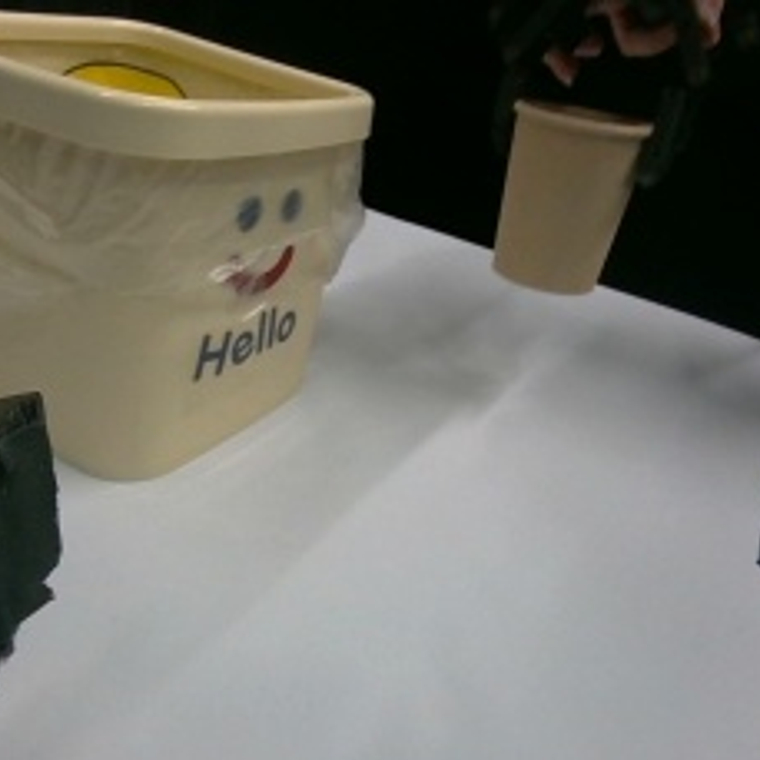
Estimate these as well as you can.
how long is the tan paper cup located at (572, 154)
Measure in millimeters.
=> 80mm end to end.
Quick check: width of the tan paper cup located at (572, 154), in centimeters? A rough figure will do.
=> Maybe 5cm.
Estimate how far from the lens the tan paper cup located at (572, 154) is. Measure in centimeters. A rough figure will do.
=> Roughly 31cm from the viewpoint.
